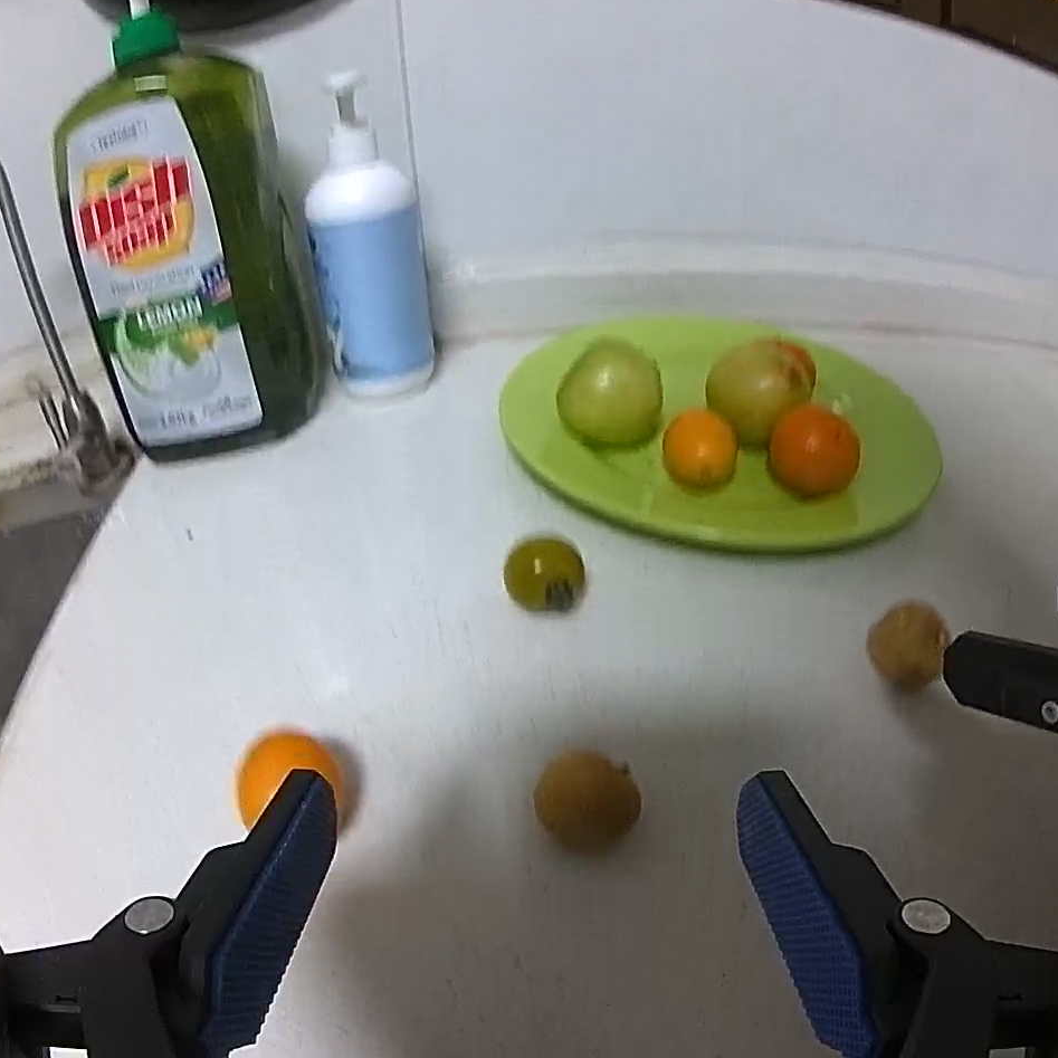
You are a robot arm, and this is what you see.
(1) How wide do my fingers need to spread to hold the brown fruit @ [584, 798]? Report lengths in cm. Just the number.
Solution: 2.7
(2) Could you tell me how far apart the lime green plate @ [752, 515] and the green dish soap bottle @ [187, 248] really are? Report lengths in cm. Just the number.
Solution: 28.2
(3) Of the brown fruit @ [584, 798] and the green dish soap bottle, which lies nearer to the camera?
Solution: brown fruit
